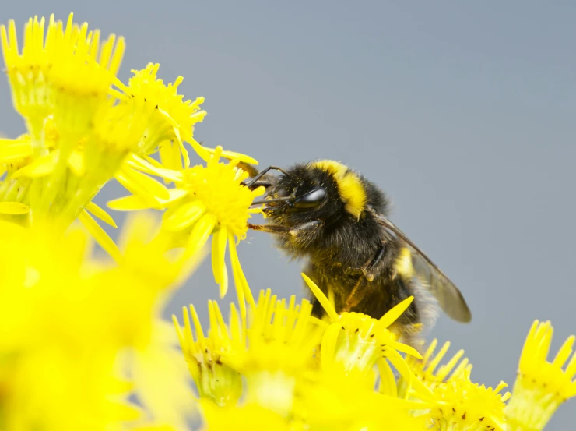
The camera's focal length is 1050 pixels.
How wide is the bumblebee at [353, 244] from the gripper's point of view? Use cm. 0.9 cm
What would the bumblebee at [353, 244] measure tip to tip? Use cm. 1.8 cm
